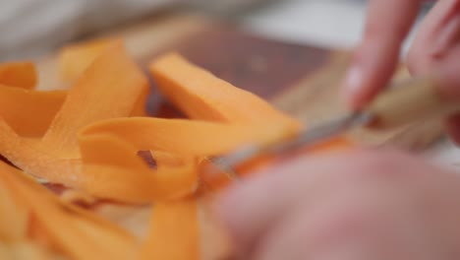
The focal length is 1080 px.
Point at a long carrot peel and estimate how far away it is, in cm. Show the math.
Position in the image: (187, 135)
Endpoints: (83, 131), (283, 137)
Span in the image = sqrt((283 - 83)^2 + (137 - 131)^2) = 200 px
True span: about 8.7 cm
Depth = focal length * true span / span in the image = 1080 * 8.7 / 200 = 47.0 cm
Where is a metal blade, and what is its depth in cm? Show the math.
Position in the image: (294, 143)
Endpoints: (217, 166), (373, 115)
Span in the image = sqrt((373 - 217)^2 + (166 - 115)^2) = 164 px
True span: about 6.4 cm
Depth = focal length * true span / span in the image = 1080 * 6.4 / 164 = 42.1 cm
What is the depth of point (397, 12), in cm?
52.1
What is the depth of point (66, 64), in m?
0.67
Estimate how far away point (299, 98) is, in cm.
65.8
